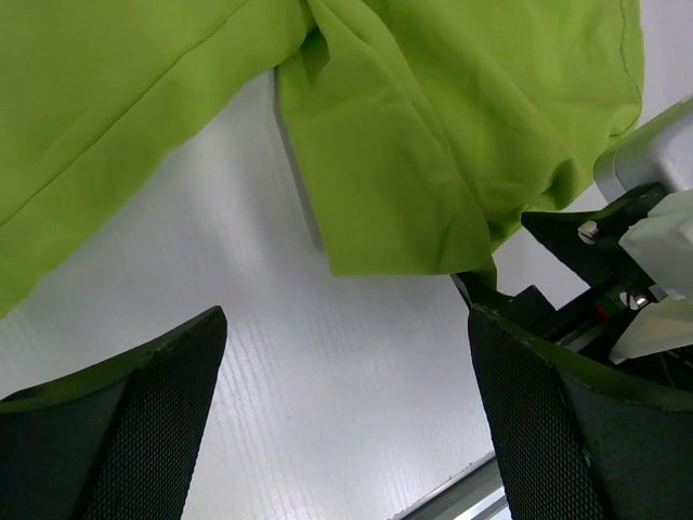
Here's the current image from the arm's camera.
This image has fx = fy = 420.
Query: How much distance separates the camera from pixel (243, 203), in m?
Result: That's 0.219 m.
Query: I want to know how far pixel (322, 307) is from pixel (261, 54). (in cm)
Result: About 13.3 cm.
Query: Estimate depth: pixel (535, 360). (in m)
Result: Close to 0.096 m.
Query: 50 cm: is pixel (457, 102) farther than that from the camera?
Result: no
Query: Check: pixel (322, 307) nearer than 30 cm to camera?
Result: yes
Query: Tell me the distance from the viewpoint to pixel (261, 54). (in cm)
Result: Somewhere near 20.7 cm.
